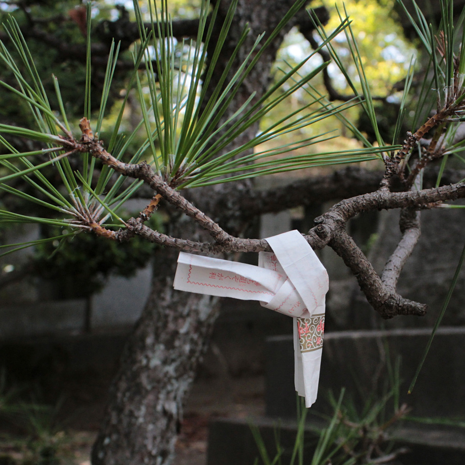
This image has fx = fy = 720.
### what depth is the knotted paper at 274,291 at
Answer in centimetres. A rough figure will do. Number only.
40

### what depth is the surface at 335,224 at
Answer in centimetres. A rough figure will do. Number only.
39

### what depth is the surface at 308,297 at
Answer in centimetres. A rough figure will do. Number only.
39

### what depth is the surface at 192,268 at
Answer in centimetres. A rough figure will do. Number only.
40

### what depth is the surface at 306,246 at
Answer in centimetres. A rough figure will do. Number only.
38

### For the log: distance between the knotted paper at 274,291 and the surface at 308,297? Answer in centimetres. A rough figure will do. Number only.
2

